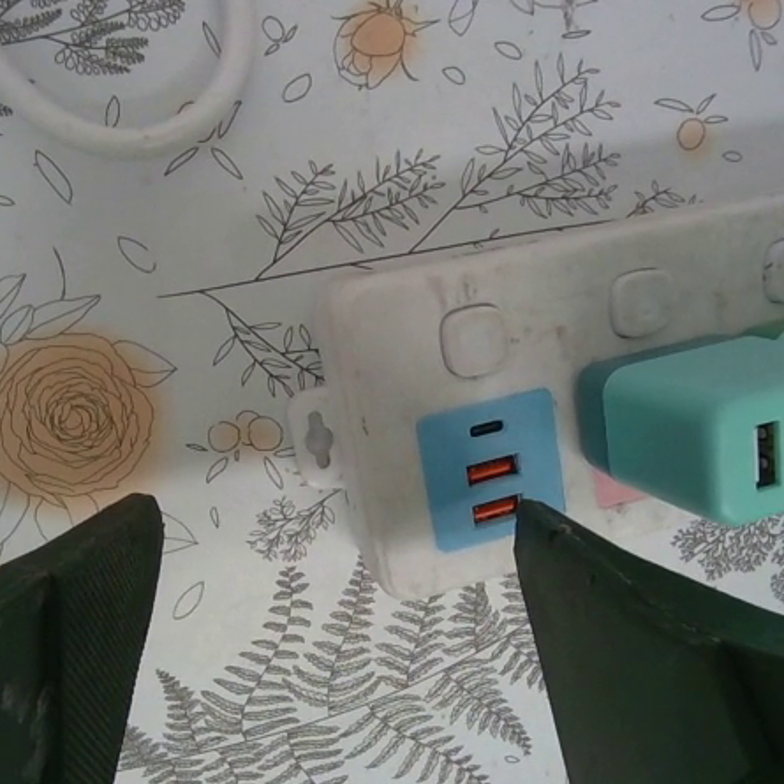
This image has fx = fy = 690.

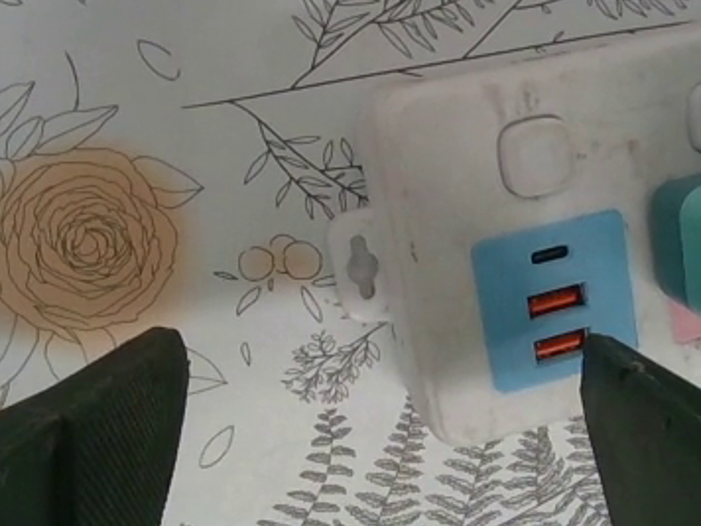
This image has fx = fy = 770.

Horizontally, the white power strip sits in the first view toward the right.
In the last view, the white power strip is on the right.
